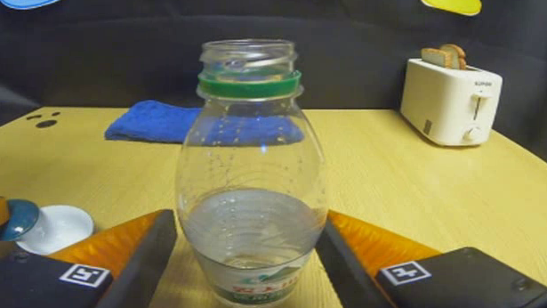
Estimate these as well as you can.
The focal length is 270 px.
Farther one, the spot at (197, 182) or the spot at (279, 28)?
The spot at (279, 28).

